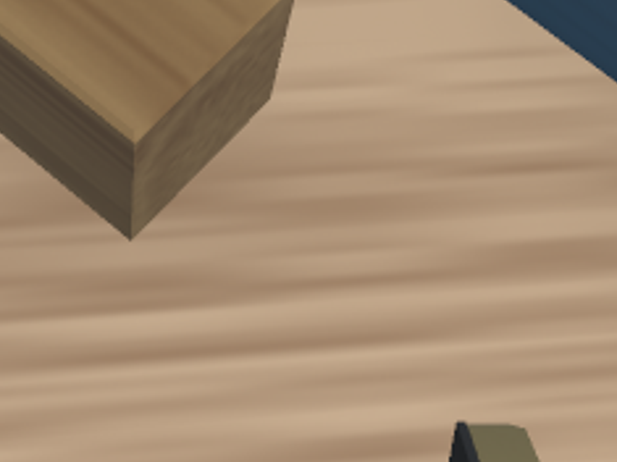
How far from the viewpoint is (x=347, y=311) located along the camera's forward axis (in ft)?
0.61

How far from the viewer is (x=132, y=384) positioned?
0.18m

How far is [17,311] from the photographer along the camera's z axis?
7.00 inches

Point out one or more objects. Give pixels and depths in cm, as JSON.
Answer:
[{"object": "cube", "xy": [122, 38], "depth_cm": 16.0}]

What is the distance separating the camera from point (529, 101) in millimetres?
205

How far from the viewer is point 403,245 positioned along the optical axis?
0.19 meters

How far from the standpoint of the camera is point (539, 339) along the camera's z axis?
18.8cm

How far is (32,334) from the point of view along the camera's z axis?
6.96 inches
